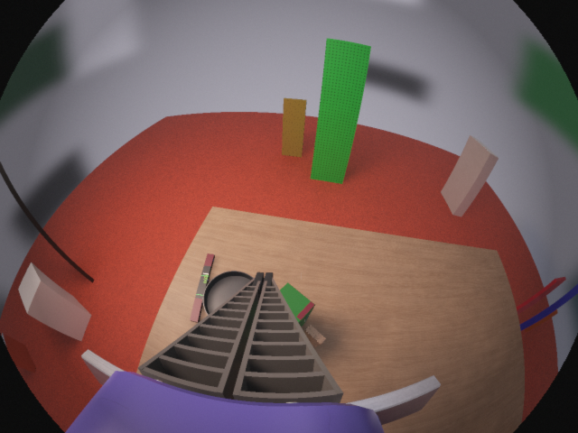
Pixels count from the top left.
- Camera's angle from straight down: 43°
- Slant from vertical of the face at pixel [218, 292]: 90°
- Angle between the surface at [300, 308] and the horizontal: 0°
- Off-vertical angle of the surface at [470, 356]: 90°
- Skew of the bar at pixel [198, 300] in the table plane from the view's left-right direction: 88°
